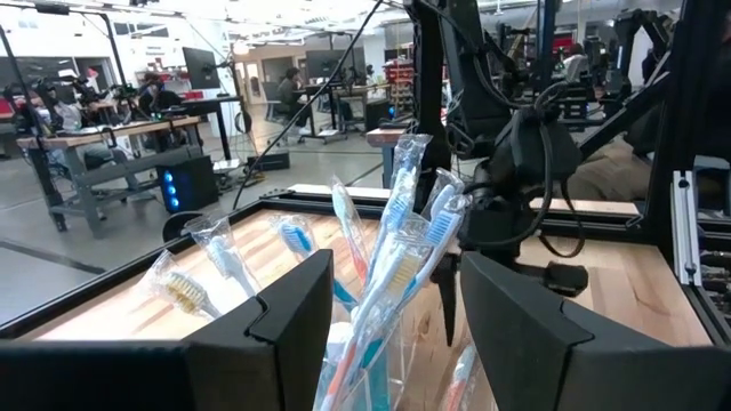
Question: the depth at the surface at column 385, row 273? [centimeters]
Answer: I'd estimate 26.0 cm.

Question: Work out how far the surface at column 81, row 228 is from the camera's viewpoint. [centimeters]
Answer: Looks like 332.4 cm.

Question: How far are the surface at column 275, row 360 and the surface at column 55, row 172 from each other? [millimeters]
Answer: I get 4533 mm.

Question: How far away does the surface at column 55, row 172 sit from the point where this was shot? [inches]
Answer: It's about 136.8 in away.

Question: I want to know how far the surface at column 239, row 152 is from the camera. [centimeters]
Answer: Roughly 473.9 cm from the viewpoint.

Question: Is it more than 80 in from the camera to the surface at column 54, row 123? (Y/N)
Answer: Y.

